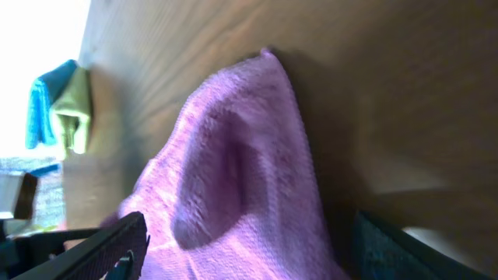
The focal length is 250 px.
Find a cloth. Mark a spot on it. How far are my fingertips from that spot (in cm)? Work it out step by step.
Where the fingertips would meet: pixel (246, 231), depth ~ 9.5 cm
Cloth: pixel (49, 85), depth ~ 41.1 cm
Ahead = object depth - fingertip depth = 41.1 - 9.5 = 31.6 cm
Right of the fingertips ~ -32.4 cm
Down from the fingertips ~ -12.3 cm
Straight-line distance = sqrt(ahead**2 + right**2 + down**2) = sqrt(31.6**2 + (-32.4)**2 + (-12.3)**2) = 46.9 cm
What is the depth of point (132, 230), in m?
0.08
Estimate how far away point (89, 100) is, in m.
0.45
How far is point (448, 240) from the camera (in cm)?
7.3
